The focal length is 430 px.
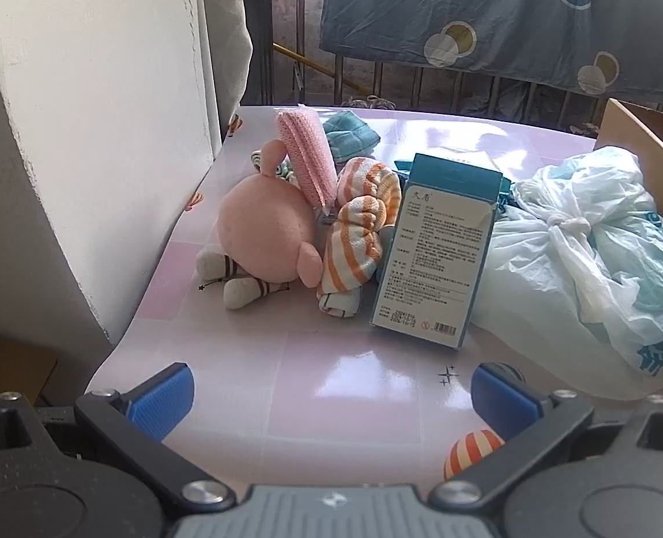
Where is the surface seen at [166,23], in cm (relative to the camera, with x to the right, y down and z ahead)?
(-15.4, -22.8, 33.2)

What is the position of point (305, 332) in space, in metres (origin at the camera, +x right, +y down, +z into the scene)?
(-0.019, 0.047, 0.313)

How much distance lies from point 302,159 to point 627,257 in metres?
0.26

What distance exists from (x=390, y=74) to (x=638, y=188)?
4.516ft

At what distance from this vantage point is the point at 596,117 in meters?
1.40

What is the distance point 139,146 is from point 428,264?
25.8cm

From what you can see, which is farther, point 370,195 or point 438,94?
point 438,94

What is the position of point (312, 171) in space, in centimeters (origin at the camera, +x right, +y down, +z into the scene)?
(-1.5, -7.4, 32.3)

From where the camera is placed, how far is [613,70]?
1.20m

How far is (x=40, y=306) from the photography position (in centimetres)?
29.5

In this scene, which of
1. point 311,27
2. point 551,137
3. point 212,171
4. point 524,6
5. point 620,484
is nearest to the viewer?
point 620,484

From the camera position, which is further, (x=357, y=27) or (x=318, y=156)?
(x=357, y=27)

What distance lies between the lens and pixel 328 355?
0.972ft

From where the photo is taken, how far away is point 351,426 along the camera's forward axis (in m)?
0.25

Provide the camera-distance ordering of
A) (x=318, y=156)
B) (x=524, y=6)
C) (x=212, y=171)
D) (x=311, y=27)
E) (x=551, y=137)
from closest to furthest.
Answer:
(x=318, y=156) → (x=212, y=171) → (x=551, y=137) → (x=524, y=6) → (x=311, y=27)

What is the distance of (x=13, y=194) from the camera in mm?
214

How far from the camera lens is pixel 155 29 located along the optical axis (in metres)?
0.32

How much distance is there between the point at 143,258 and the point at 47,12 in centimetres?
23.4

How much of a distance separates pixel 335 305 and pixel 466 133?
0.38 metres

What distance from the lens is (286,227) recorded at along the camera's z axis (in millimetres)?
321

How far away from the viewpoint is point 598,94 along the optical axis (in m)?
1.29

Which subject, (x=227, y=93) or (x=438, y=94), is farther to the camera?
(x=438, y=94)

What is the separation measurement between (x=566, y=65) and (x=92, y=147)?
155.7 cm
